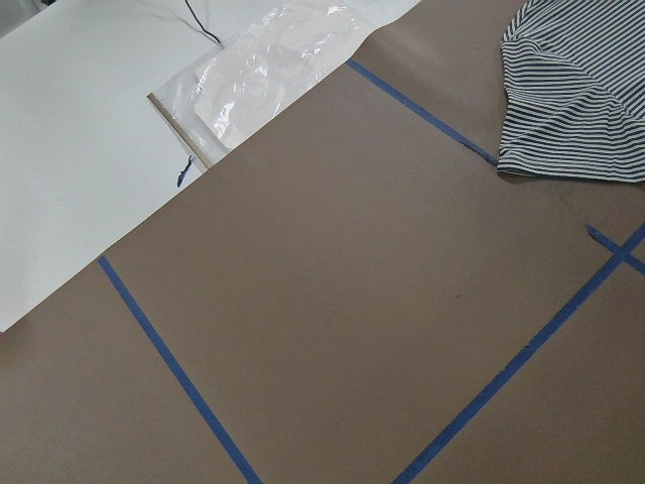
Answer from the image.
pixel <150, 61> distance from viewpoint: 33.4 inches
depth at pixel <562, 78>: 21.9 inches
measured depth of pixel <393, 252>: 19.7 inches
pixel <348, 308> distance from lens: 19.0 inches
